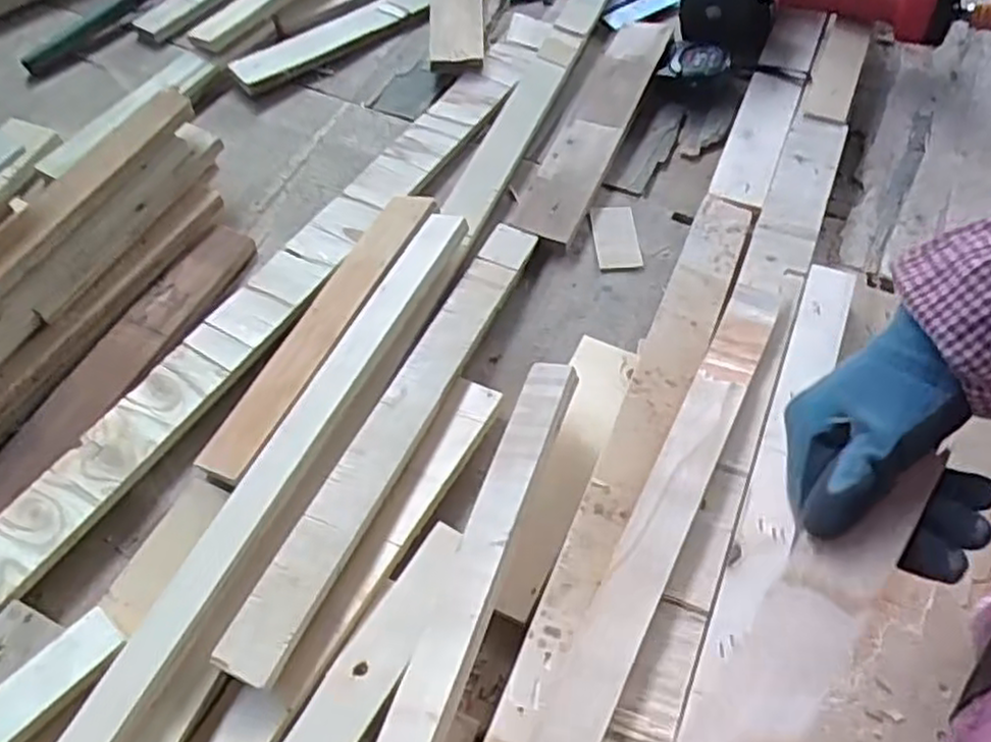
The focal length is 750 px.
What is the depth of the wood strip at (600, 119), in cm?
76.3
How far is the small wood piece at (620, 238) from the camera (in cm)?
69.0
